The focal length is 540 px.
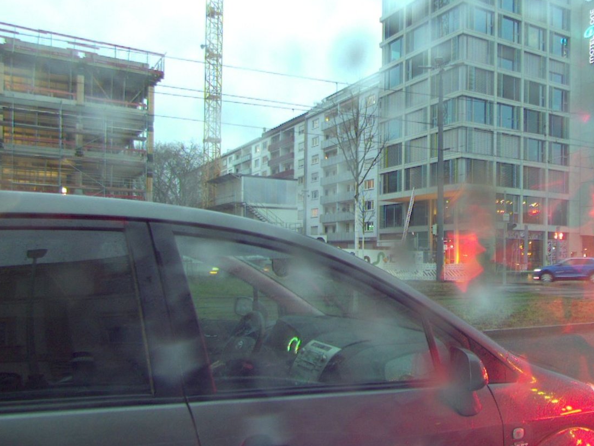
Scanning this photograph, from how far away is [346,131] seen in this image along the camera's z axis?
11979 millimetres

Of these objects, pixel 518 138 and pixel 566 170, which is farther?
pixel 566 170

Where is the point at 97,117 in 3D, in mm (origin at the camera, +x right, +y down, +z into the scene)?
(-16396, -8309, 45173)

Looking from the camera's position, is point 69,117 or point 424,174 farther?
point 424,174

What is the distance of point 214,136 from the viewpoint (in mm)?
66739

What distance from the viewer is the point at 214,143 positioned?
6686cm

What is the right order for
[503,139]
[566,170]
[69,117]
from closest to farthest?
[69,117] → [503,139] → [566,170]

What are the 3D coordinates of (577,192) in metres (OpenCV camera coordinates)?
(33.65, -3.41, 63.29)

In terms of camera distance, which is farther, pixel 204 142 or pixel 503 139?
pixel 204 142

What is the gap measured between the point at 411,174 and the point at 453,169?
23.0 feet

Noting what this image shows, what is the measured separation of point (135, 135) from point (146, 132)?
5.94 feet

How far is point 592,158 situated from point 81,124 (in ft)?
182

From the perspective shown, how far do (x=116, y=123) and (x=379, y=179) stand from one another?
1283 inches

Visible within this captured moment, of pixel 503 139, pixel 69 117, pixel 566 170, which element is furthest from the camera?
pixel 566 170

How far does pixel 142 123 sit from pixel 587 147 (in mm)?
50215

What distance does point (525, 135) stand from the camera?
195ft

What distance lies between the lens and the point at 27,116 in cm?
4583

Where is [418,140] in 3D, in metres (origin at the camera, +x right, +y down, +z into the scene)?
(13.87, -8.97, 61.00)

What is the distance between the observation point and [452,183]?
5528cm

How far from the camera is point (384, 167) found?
66011 millimetres

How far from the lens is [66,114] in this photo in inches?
1630

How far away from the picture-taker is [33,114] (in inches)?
1783

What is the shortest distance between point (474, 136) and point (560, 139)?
13.7 meters
